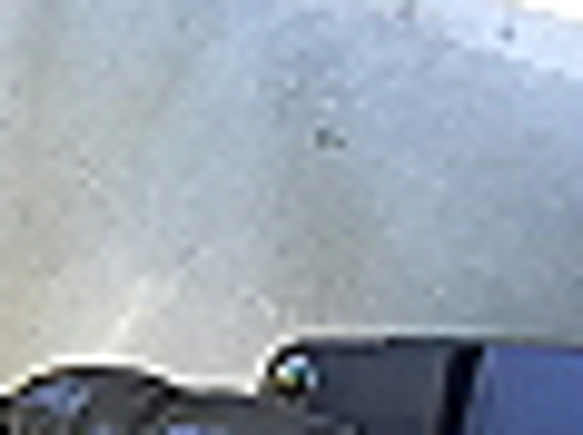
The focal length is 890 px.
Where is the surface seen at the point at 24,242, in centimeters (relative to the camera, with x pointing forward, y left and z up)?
(181.5, 55.3, -5.1)

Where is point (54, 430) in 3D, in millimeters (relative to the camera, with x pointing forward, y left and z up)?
(723, 195, -175)

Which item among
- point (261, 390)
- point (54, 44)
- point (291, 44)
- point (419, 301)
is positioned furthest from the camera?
point (54, 44)

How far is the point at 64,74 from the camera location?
1.903 metres

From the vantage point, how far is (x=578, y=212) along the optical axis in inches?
43.10

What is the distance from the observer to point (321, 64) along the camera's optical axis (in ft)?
4.687

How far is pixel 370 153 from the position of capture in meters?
1.314

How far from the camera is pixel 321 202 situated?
134.8 centimetres

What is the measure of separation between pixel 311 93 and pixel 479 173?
13.41 inches

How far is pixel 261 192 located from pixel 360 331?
12.16 inches

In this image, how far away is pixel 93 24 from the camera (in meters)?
1.885

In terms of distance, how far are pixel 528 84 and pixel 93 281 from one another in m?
0.862

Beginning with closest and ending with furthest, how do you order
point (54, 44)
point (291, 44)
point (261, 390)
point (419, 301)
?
1. point (261, 390)
2. point (419, 301)
3. point (291, 44)
4. point (54, 44)

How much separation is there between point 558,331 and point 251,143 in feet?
1.996

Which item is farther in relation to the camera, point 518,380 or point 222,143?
point 222,143

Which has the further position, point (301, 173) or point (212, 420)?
point (301, 173)

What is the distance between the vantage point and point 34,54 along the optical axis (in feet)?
6.582

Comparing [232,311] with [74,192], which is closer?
[232,311]

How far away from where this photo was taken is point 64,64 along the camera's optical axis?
1.913m

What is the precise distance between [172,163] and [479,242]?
2.074ft

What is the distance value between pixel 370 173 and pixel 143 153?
1.720 ft

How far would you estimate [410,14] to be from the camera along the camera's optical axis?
1344mm

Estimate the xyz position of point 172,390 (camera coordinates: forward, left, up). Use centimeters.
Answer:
(76.2, 10.2, -14.8)
